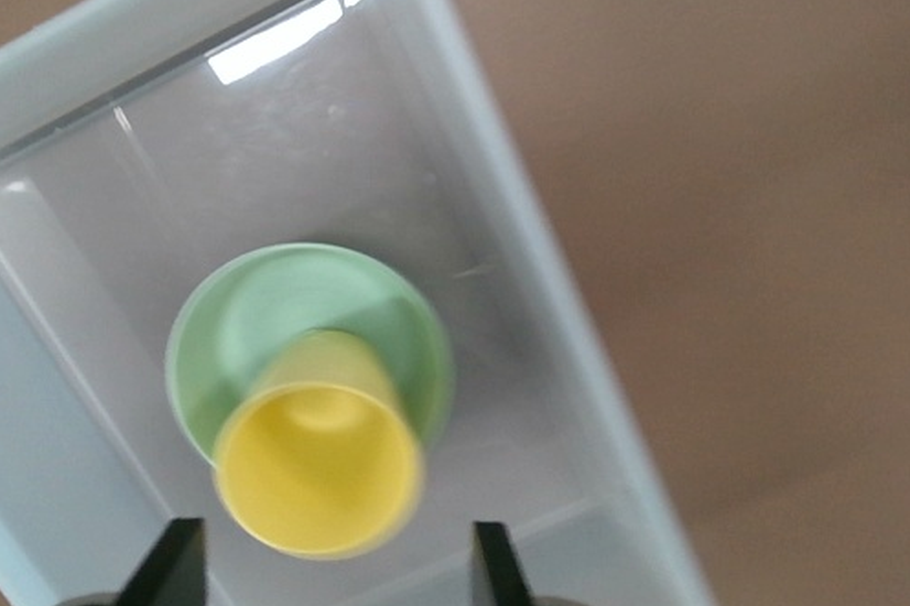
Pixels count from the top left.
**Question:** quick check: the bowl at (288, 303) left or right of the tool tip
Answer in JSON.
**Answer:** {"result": "left"}

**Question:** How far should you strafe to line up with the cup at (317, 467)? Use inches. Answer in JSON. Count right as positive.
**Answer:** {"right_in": -0.7}

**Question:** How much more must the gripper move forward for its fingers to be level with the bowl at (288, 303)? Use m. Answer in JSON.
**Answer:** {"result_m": 0.193}

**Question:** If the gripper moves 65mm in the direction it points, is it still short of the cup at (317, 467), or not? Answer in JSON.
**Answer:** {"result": true}

